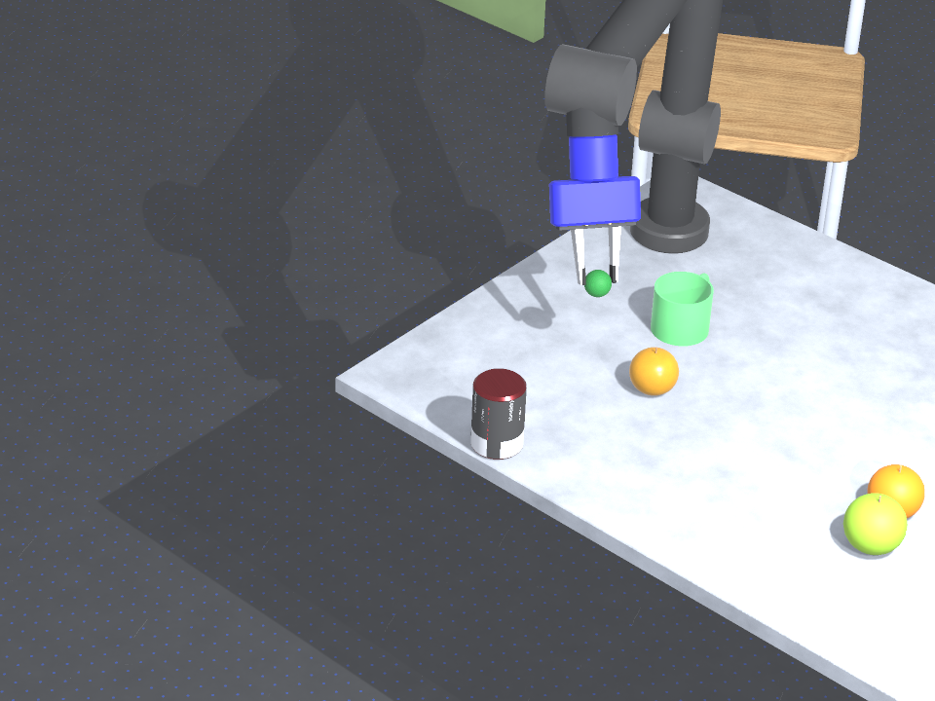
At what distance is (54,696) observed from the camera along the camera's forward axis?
360.3cm

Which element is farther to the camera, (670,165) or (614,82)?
(670,165)

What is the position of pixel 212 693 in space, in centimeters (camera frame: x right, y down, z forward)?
(-41.6, 56.1, 361.9)

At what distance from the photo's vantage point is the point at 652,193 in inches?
138.22

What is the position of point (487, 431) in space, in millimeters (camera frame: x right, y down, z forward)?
(28, 112, 3061)

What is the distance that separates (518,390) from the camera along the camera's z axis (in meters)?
3.039

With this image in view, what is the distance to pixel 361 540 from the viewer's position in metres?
3.933

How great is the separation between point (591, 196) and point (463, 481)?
106.4 centimetres

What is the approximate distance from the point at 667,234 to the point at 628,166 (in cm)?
149.7

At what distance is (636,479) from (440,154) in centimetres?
205.5

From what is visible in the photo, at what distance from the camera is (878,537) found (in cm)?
290.6

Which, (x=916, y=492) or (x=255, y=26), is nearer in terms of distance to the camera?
(x=916, y=492)

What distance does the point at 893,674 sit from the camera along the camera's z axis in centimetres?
277.3

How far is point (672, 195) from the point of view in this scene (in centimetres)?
348.6

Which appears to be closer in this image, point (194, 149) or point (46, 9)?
point (194, 149)

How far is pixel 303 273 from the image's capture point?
4604 millimetres

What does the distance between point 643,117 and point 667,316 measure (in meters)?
0.334
